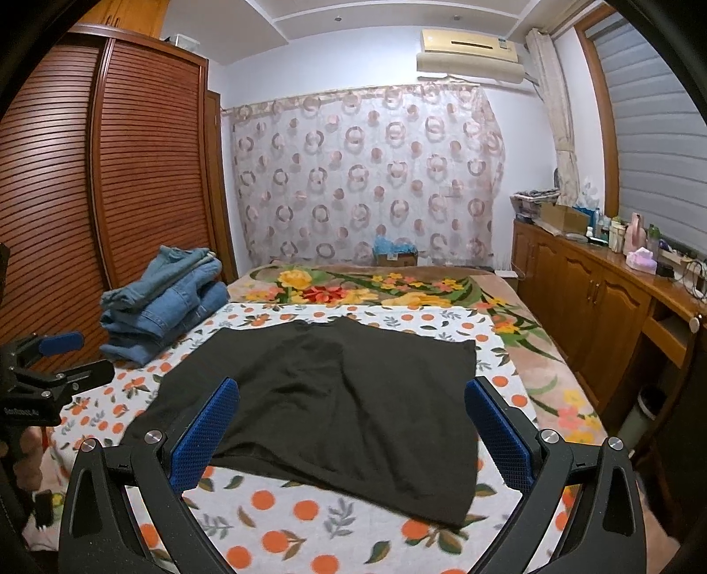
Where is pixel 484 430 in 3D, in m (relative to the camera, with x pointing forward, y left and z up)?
(0.086, -0.049, -0.047)

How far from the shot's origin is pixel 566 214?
1.21 meters

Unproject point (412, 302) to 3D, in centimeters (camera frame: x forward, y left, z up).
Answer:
(104.4, -23.0, 0.2)

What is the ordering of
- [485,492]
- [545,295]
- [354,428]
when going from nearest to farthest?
[485,492] < [354,428] < [545,295]

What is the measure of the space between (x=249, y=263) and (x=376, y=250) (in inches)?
45.31

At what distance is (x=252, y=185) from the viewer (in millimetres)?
2066

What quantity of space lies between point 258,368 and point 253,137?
2.30 m

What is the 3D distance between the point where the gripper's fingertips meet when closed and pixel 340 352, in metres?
0.12

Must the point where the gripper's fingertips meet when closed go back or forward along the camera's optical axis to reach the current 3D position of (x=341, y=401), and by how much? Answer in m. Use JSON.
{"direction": "forward", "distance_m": 0.064}

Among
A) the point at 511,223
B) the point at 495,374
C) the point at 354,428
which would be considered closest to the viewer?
the point at 354,428

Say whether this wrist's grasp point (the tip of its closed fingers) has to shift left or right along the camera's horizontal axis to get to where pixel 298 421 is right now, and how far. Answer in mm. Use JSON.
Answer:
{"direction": "left", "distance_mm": 38}

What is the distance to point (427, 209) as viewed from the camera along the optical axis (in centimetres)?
187.9

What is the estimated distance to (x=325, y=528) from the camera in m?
0.11

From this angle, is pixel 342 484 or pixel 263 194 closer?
pixel 342 484

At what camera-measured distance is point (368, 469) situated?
141 mm

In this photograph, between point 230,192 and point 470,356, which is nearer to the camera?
point 470,356

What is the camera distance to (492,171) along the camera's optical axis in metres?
1.65

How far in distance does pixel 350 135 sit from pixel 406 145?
0.41m

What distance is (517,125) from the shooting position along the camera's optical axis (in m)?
1.46

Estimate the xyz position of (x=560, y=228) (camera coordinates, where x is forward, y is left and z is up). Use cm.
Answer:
(130.7, -128.8, 45.6)

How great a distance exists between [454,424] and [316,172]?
2.09 m

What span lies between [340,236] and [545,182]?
66.60 inches

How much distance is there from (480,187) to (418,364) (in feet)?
6.33

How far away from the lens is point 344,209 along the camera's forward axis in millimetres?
2006

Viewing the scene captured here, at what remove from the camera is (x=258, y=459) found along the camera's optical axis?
14.8cm

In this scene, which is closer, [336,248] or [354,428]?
[354,428]

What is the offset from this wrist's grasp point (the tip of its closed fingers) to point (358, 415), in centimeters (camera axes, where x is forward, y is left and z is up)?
(5.1, -0.4, -4.1)
